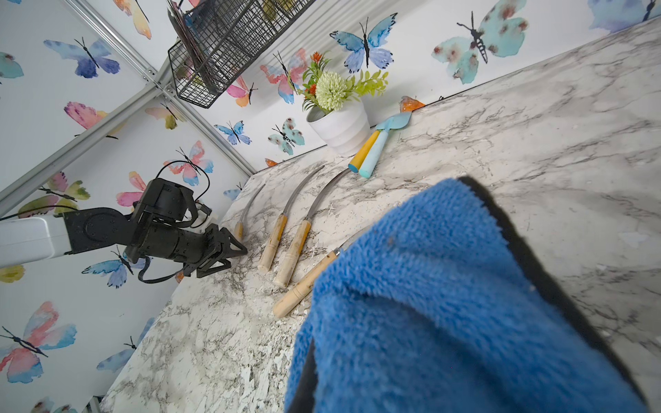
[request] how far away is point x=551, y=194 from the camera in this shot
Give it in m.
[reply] ~0.248 m
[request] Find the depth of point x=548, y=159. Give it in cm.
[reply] ~27.3 cm
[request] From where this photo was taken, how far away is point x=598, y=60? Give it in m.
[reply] ~0.314 m
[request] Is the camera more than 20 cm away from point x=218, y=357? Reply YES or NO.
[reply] YES
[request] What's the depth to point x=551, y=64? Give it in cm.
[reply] ~35.7 cm
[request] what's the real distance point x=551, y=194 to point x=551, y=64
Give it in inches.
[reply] ~9.6 in
